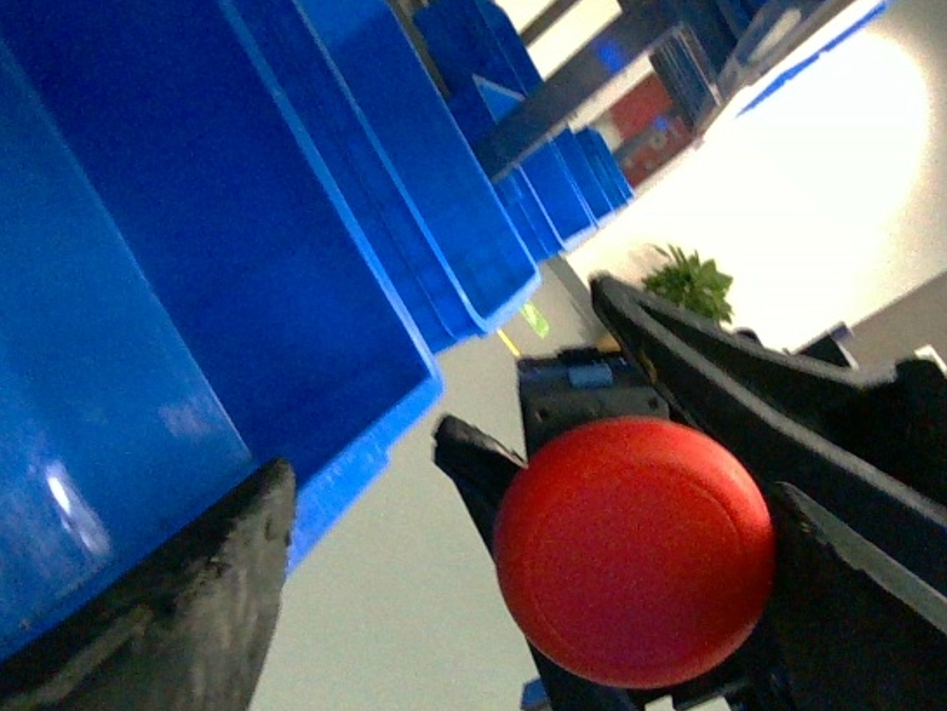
Can you tell me the distance from the gripper's fingers to the red cap at column 635, row 551? Roughly is fine. -> ~19 mm
